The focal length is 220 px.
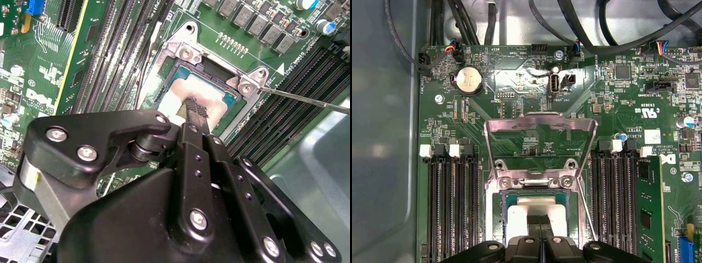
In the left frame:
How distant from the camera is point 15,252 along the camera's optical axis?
213 millimetres

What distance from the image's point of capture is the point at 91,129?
0.081 meters

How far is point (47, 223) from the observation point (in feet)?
0.805

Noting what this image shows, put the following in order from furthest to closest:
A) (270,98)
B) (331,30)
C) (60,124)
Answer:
(270,98)
(331,30)
(60,124)

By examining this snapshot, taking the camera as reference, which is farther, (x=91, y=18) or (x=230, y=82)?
(x=230, y=82)

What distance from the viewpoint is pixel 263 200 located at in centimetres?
10.3

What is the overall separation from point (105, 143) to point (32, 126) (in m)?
0.023

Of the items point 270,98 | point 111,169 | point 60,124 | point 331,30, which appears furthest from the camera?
point 270,98

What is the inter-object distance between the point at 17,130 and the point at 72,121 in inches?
5.54

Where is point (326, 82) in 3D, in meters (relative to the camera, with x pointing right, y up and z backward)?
(0.101, 0.031, -0.142)

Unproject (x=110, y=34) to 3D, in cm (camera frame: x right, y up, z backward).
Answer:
(-4.0, 6.0, -13.4)

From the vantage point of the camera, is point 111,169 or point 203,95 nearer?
point 111,169

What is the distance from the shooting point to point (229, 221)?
0.253ft

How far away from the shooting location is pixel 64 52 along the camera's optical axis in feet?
0.473

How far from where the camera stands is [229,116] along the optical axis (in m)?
0.163

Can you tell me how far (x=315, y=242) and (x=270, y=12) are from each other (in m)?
0.119

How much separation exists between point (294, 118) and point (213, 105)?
0.063m

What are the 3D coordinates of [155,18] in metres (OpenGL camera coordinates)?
(-0.011, 0.067, -0.129)

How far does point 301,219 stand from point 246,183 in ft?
0.090

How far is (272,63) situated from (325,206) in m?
0.097

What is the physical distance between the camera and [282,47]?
0.425 ft

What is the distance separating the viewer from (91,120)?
8.6 centimetres
